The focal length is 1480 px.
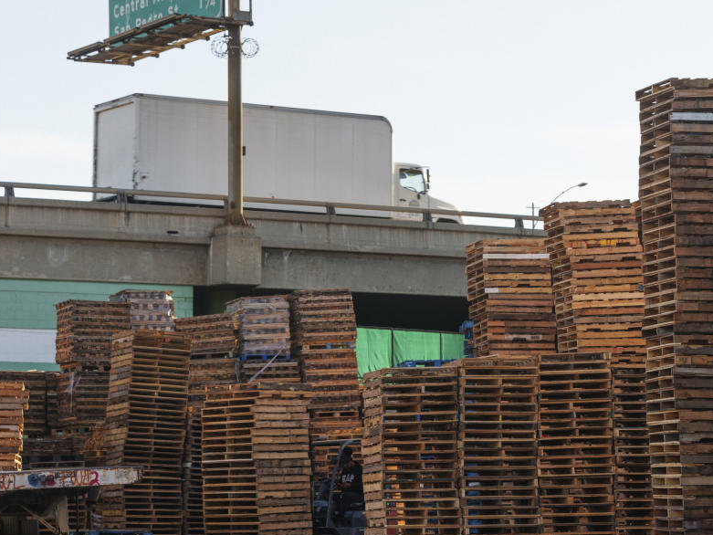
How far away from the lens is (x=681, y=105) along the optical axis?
61.6 feet

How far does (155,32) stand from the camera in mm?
42739

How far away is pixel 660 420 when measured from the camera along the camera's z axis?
18803 millimetres

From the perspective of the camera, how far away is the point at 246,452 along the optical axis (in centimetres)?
2574

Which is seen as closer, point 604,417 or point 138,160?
point 604,417

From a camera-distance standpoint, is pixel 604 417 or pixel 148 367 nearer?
pixel 604 417

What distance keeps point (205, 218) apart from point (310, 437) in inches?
426

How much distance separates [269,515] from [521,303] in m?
5.68

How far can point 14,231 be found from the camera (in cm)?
3618

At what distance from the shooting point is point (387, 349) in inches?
1618

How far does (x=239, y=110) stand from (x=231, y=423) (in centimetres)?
1486

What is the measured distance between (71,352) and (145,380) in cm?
294

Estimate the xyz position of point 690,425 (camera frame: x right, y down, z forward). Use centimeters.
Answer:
(412, 195, 1824)

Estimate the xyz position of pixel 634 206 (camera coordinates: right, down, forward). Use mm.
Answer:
(4528, -990, 24043)

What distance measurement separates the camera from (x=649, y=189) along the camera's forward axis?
63.2 ft

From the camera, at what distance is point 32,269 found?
119 ft

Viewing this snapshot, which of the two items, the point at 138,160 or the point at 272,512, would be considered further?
the point at 138,160

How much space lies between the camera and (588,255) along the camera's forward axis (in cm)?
2404

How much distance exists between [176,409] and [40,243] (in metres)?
9.60

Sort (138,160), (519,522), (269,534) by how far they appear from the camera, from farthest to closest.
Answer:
(138,160) → (269,534) → (519,522)

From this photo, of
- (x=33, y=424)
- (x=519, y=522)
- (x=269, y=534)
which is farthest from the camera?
(x=33, y=424)

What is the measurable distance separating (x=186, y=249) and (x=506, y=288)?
14.3 meters

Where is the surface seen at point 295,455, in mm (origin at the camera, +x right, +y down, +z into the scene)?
(-1057, 3242, 25640)
